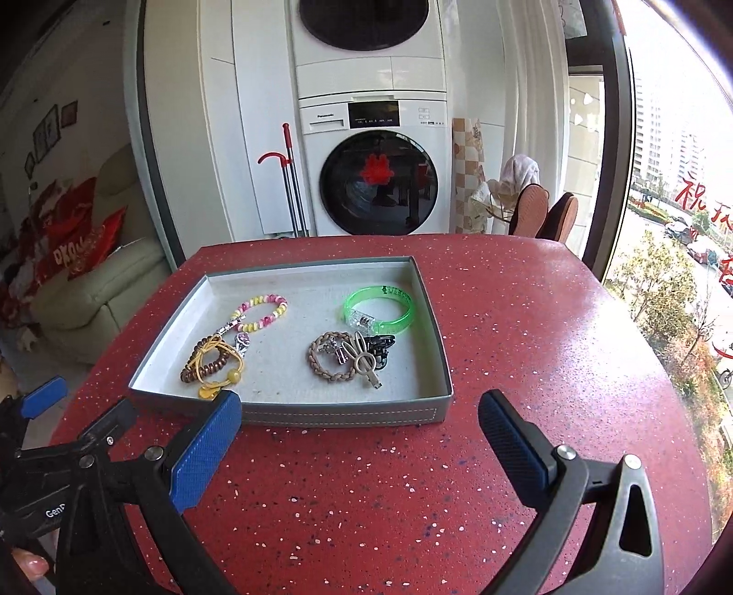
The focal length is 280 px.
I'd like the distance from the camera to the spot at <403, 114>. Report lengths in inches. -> About 35.1 inches.
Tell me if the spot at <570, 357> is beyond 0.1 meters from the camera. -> yes
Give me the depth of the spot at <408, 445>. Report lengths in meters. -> It's 0.191 meters away.
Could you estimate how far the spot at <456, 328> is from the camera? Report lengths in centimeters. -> Looks like 28.8 centimeters.
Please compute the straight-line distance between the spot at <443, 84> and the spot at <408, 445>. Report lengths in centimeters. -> 120.0 centimeters
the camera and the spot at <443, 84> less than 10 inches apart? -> no
